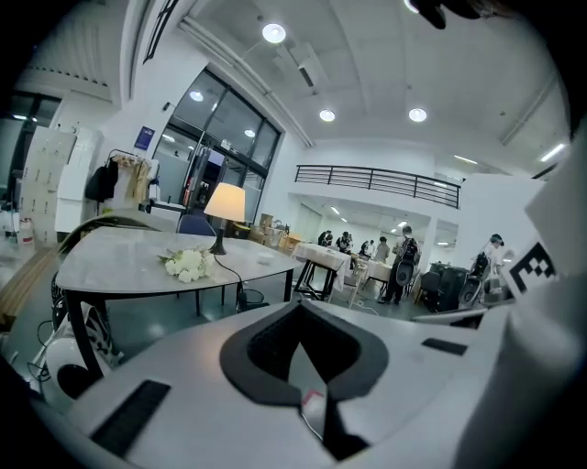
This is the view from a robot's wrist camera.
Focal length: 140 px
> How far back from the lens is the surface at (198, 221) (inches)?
Maybe 50.6 in.
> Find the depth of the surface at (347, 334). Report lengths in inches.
Around 2.4 in.
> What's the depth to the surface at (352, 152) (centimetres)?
Estimated at 457.5 cm.
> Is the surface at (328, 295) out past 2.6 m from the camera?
no
